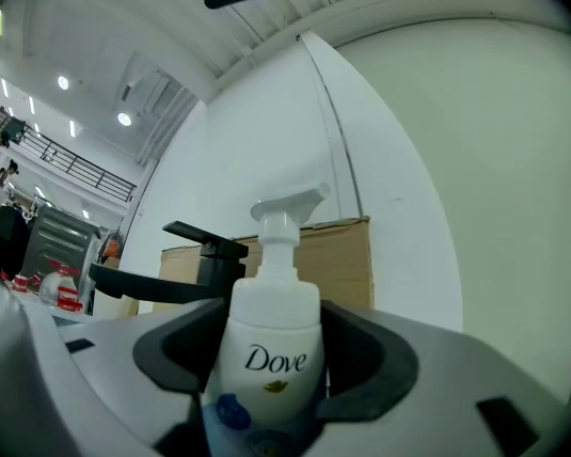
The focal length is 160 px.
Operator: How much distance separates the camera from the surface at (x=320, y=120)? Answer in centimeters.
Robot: 32.1cm
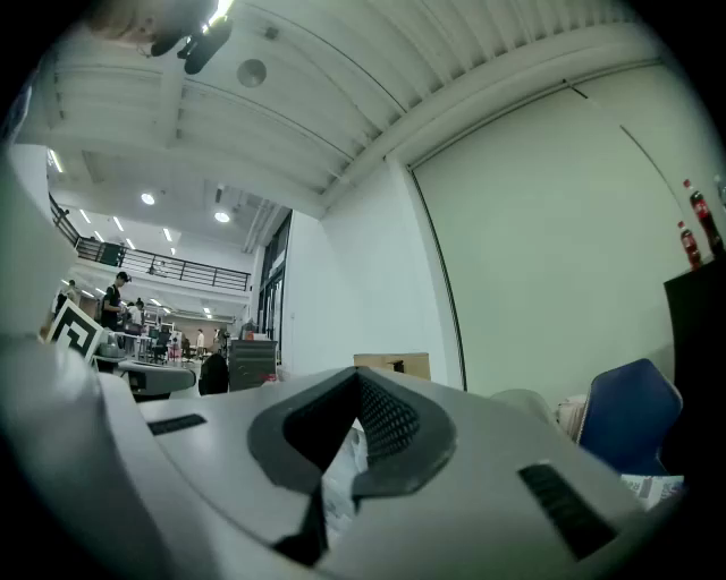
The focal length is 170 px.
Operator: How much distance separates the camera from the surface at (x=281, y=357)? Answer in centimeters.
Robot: 236.7cm
